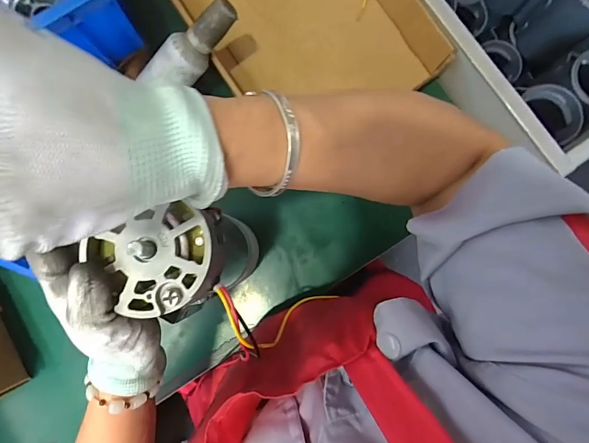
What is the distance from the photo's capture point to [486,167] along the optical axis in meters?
0.217

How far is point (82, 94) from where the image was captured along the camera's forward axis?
0.357ft

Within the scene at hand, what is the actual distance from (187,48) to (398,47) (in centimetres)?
26.0

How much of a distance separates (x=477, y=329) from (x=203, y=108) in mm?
180

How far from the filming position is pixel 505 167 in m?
0.214

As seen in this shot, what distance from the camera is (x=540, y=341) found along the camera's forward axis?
6.92 inches

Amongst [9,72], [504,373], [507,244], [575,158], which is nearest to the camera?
[9,72]

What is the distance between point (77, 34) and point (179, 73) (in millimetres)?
106

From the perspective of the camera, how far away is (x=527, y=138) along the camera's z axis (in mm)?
420

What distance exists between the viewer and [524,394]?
16.5 cm

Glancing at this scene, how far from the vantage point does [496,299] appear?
195 mm

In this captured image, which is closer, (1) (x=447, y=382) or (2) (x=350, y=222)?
(1) (x=447, y=382)

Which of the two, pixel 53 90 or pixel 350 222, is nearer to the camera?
pixel 53 90

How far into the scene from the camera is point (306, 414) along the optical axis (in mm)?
251

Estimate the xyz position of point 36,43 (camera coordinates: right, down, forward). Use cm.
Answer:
(-7.7, -5.3, 10.5)

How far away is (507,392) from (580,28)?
58.9cm

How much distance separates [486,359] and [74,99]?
0.711 feet

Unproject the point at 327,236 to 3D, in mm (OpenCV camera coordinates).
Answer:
(42, 19, 466)

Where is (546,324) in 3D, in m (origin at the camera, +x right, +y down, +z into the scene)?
(0.119, 0.049, 0.177)

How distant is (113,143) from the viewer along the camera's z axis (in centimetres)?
11.5

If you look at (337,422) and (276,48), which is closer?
(337,422)

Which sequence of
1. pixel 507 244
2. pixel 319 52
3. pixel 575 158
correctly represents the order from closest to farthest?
pixel 507 244 → pixel 575 158 → pixel 319 52

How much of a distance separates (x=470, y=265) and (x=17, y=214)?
209 mm
